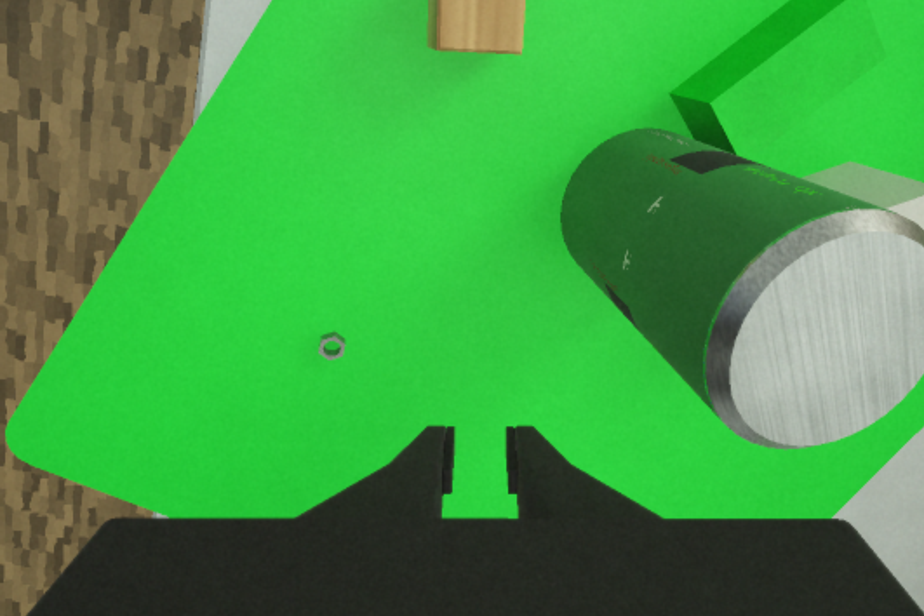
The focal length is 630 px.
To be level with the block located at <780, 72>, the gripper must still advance 10.8 cm.
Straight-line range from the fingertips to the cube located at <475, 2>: 13.2 cm.
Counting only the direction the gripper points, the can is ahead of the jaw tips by 1.1 cm.
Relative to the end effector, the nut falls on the left.
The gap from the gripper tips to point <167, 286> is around 15.6 cm.
